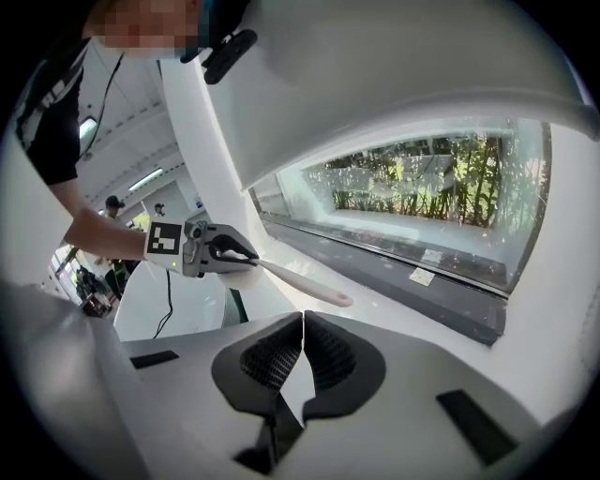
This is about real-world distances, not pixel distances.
How long would a straight line from the spot at pixel (244, 285) to the spot at pixel (232, 229) be? Tell me briefly.
About 111mm apart.

How long would a straight line from the spot at pixel (273, 233) to the spot at pixel (377, 273) be? Tell me briefly.
About 623mm apart.

How long would a straight line from the spot at pixel (392, 301) to the spot at pixel (285, 300) be? Tell me briefly.
About 262mm apart.

